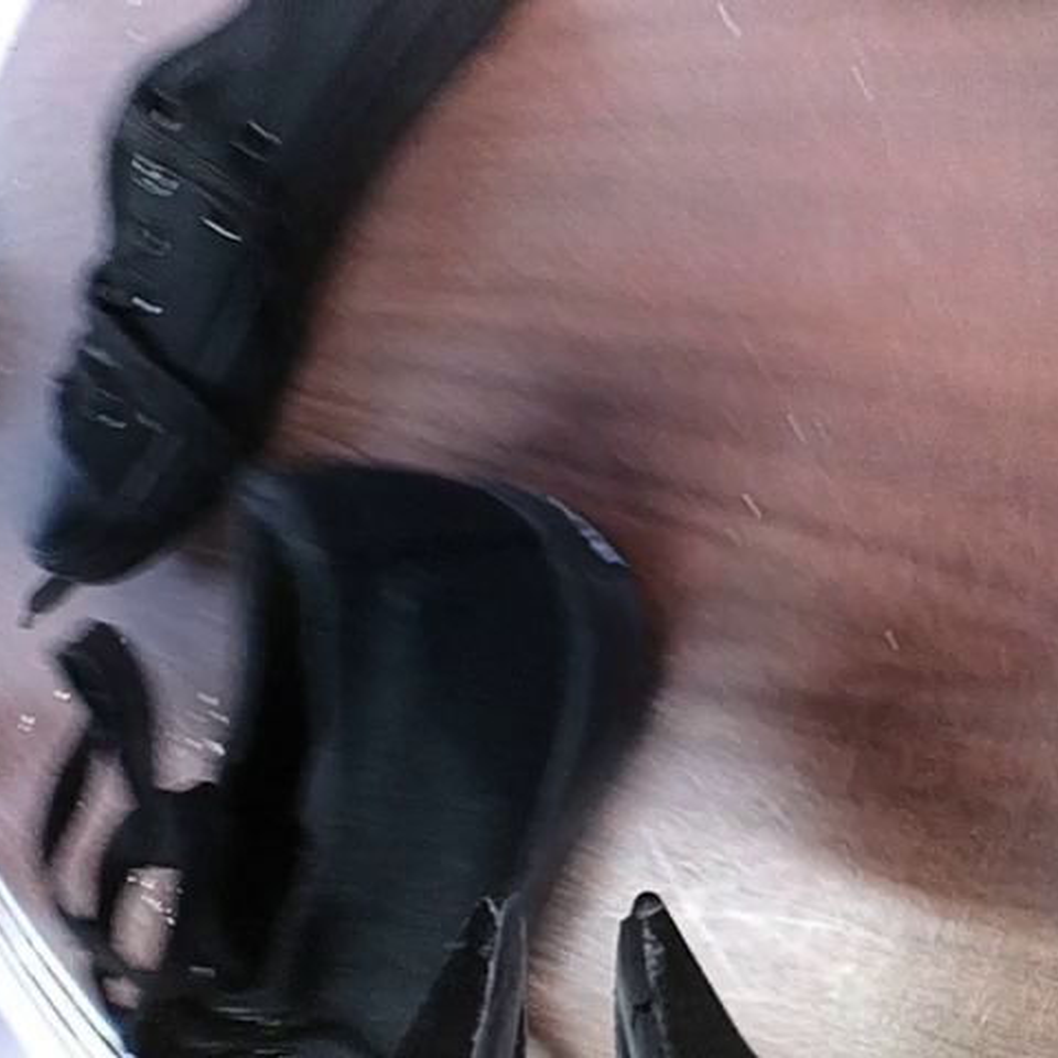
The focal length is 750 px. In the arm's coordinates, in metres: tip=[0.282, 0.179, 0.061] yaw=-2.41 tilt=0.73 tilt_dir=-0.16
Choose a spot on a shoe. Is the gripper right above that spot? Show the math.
Shoe: at (250, 144)
Spot straight below the gripper: (699, 830)
Offset right in the image: about -0.083 m
Offset up in the image: about 0.154 m
Image right, in the arm's axes = (cos(yaw), sin(yaw)) = (cos(-2.41), sin(-2.41)) = (-0.744, -0.668)
Image up, in the arm's axes = (-sin(yaw), cos(yaw)) = (0.668, -0.744)
Move = offset right * image right + offset up * image up = -0.083 * (-0.744, -0.668) + 0.154 * (0.668, -0.744) = (0.165, -0.059) m
Target = tip + move = (0.282, 0.179) + (0.165, -0.059) = (0.447, 0.120) m
Distance to move = sqrt(0.165^2 + (-0.059)^2) = 0.175 m
Lined up (within 0.02 m)? 0.175 >= 0.02, so no
